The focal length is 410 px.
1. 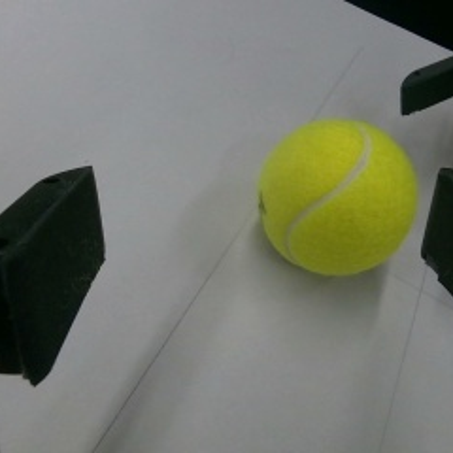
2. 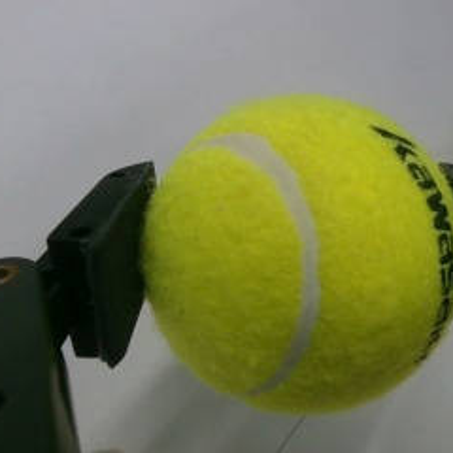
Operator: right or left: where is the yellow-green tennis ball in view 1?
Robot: Right.
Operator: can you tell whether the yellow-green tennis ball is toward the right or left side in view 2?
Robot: Right.
